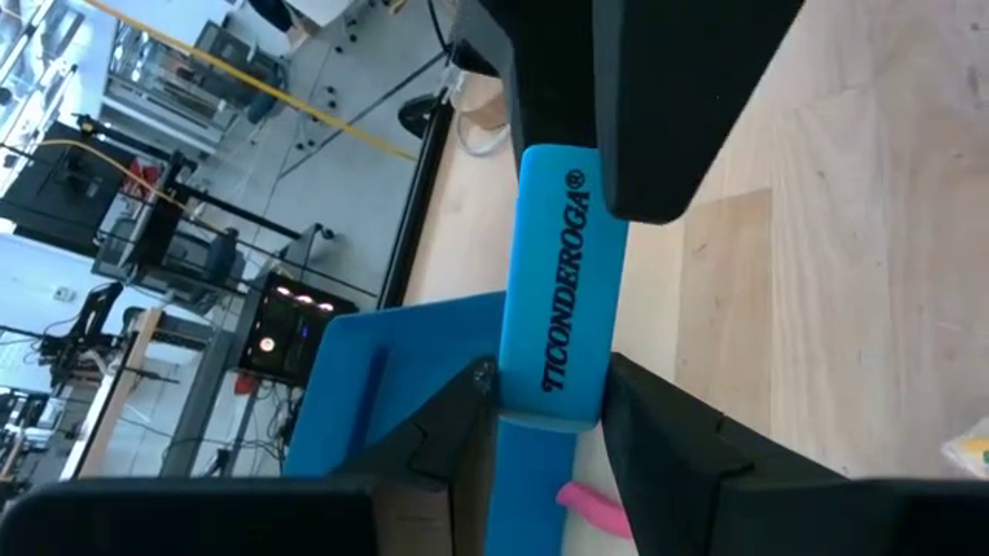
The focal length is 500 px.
What would the blue eraser at <567, 241> measure tip to tip? [inches] Format: JSON -> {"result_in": 2.2}
Planning a pinch grasp on the blue eraser at <567, 241>: how wide is it? [inches] Format: JSON -> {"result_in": 0.9}
distance from camera to the blue eraser at <567, 241>? [inches] Format: JSON -> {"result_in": 3.8}
